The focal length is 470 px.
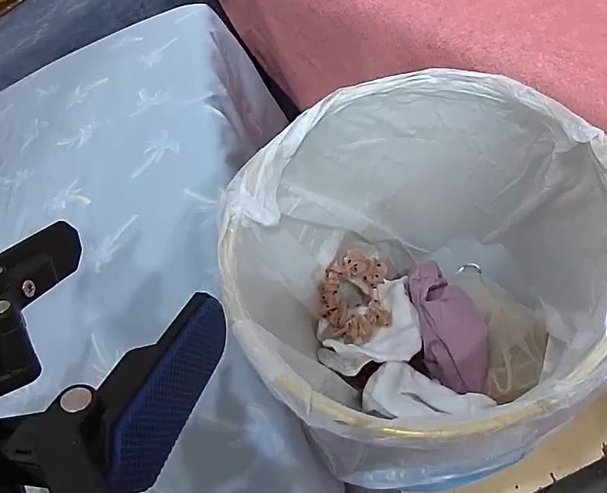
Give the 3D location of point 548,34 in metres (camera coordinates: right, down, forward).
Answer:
(0.168, -0.147, 0.277)

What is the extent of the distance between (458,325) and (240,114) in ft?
0.890

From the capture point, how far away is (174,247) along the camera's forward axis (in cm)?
30.9

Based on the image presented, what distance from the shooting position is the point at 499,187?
35.2 cm

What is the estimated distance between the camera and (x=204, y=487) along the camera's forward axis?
8.47 inches

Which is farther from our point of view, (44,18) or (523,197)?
(44,18)

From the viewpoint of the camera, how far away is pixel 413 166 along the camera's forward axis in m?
0.374

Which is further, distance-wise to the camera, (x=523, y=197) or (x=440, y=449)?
(x=523, y=197)

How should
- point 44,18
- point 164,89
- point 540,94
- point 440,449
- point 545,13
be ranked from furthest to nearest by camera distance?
1. point 44,18
2. point 164,89
3. point 545,13
4. point 540,94
5. point 440,449

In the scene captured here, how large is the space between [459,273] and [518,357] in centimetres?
11.5

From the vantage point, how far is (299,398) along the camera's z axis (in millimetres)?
211

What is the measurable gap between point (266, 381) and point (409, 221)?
0.809ft

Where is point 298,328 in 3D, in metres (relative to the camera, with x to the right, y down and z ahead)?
(-0.005, 0.059, 0.346)

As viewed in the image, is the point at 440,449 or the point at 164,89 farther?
the point at 164,89

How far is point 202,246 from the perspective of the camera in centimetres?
30.3

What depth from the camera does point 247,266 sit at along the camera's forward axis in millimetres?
284

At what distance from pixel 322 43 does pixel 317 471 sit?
1.332 ft

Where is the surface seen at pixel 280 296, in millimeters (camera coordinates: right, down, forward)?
(-17, 34, 326)

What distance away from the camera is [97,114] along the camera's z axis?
0.442 meters

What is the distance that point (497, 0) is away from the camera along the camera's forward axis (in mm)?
315

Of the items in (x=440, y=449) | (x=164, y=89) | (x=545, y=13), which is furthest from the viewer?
(x=164, y=89)

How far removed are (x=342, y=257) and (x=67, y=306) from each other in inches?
8.63

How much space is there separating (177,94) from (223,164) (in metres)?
0.120
